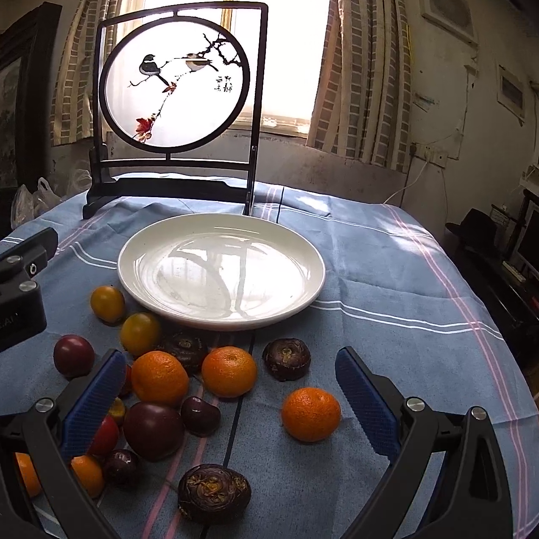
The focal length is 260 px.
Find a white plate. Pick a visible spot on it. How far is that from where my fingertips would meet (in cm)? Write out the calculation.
Where the fingertips would meet: at (234, 348), depth ≈ 12.9 cm
White plate: at (212, 272), depth ≈ 33.2 cm
Forward = object depth - fingertip depth = 33.2 - 12.9 = 20.3 cm
Right of the fingertips ≈ -2.6 cm
Down from the fingertips ≈ -4.2 cm
Straight-line distance = sqrt(forward^2 + right^2 + down^2) = sqrt(20.3^2 + (-2.6)^2 + (-4.2)^2) = 20.9 cm
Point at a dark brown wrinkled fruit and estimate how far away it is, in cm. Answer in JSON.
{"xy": [214, 493], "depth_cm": 11.2}
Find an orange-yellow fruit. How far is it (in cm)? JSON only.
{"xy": [311, 413], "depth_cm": 15.3}
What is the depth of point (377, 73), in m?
0.641
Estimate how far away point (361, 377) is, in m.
0.085
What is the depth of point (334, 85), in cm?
74.5
